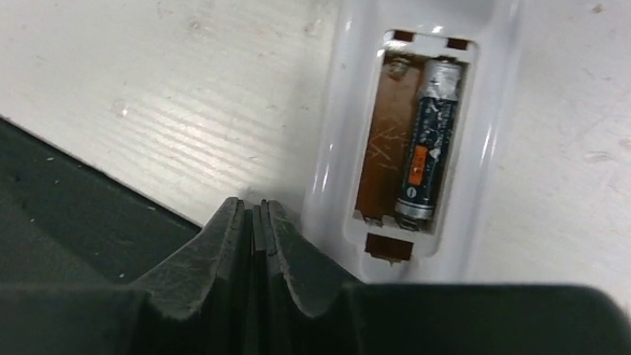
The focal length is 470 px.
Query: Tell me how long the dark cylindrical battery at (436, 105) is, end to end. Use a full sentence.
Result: In real life, the dark cylindrical battery at (436, 105) is about 0.049 m long.
